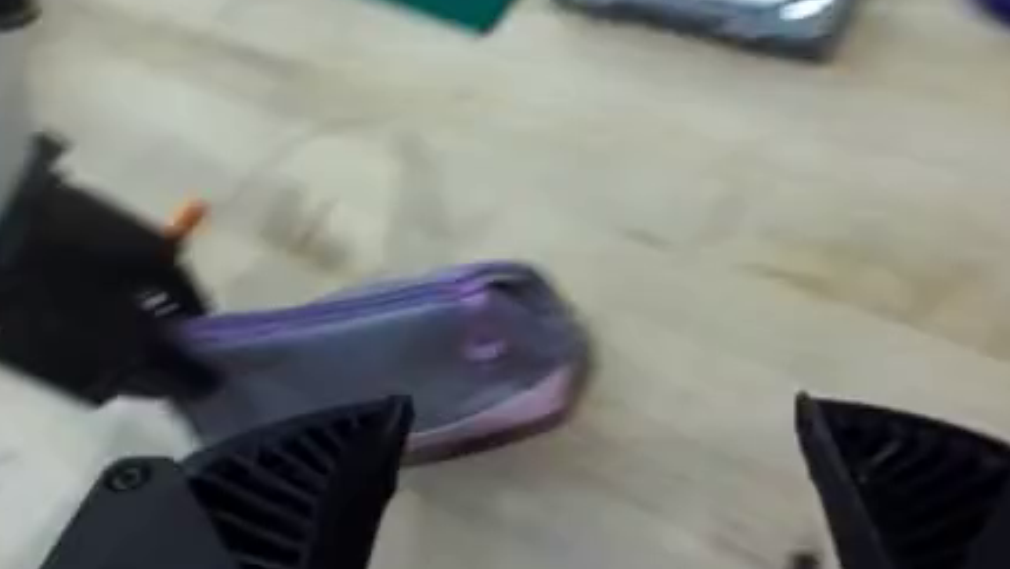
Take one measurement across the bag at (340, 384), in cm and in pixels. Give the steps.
Actual size: about 21.1 cm
Edges: (183, 415), (585, 336)
Size in the image = sqrt((585 - 183)^2 + (415 - 336)^2) = 410 px
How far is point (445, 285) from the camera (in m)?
0.387
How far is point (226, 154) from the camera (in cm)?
61.0
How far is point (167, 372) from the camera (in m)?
0.399
